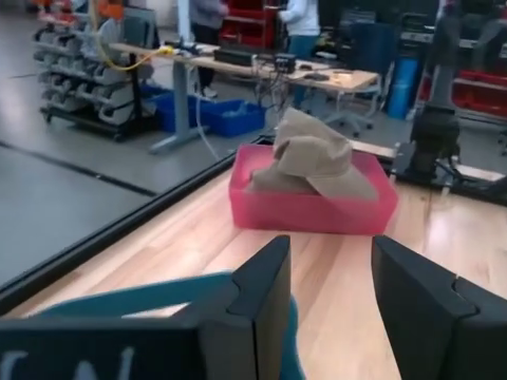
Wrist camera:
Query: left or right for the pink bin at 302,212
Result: left
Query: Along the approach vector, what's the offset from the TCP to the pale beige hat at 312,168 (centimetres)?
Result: about 37.1 centimetres
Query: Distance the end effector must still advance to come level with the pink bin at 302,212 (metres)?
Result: about 0.374 metres
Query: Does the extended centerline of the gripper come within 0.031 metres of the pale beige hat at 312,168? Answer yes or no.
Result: no
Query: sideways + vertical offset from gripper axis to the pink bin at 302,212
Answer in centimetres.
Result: 1.0 centimetres to the left / 14.5 centimetres down
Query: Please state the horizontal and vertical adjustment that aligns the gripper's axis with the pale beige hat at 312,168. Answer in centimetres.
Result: 0.3 centimetres to the right / 7.6 centimetres down
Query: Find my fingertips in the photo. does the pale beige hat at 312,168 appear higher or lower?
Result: higher
